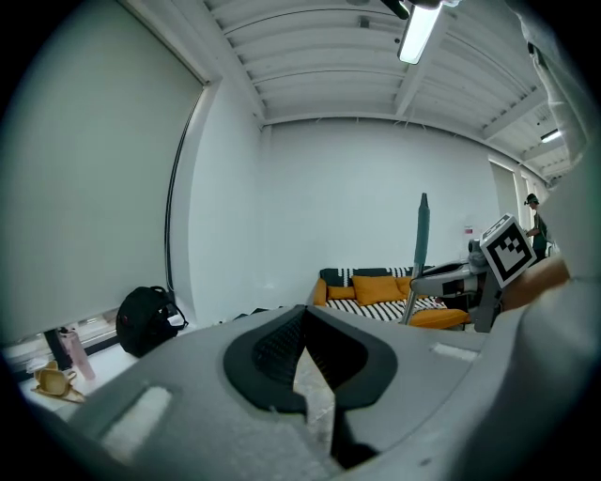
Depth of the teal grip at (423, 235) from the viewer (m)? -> About 0.19 m.
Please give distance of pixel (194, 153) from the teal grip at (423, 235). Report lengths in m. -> About 1.32 m.
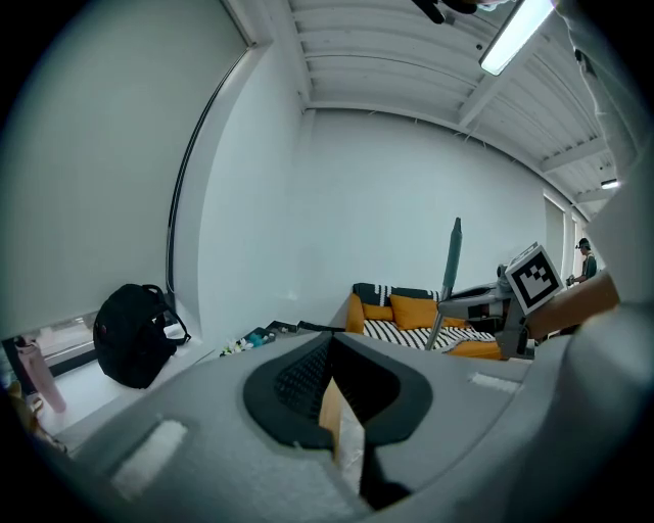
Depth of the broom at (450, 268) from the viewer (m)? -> About 0.22 m.
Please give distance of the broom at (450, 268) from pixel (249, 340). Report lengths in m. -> About 1.18 m.
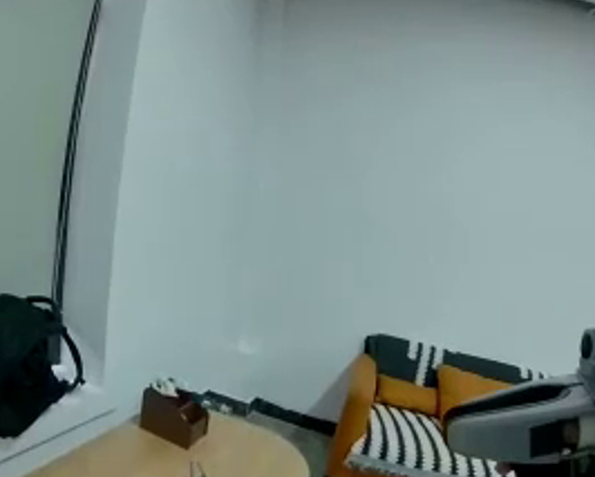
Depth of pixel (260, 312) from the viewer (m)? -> About 1.93 m.
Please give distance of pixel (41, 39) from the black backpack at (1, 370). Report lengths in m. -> About 1.05 m.
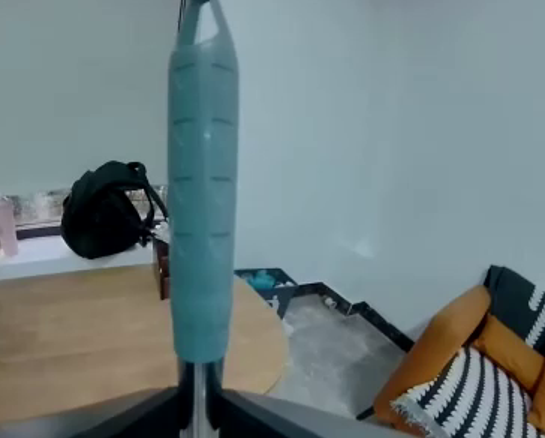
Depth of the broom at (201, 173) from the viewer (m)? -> About 0.08 m.
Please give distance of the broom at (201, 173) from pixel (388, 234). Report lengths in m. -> About 1.40 m.
